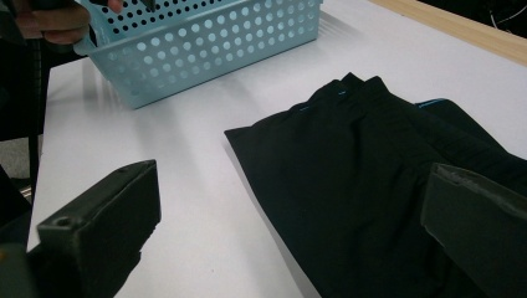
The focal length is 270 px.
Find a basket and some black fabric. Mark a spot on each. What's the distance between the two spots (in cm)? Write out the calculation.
Basket: pixel (165, 49), depth ~ 29.0 cm
Black fabric: pixel (337, 158), depth ~ 22.1 cm
Difference in the image plane ~ 20.2 cm
Depth difference = 29.0 - 22.1 = 6.9 cm
Distance = sqrt(difference in the image plane**2 + depth difference**2) = sqrt(20.2**2 + 6.9**2) = 21.3 cm
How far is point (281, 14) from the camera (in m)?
0.327
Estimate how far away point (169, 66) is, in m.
0.306
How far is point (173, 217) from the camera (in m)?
0.222
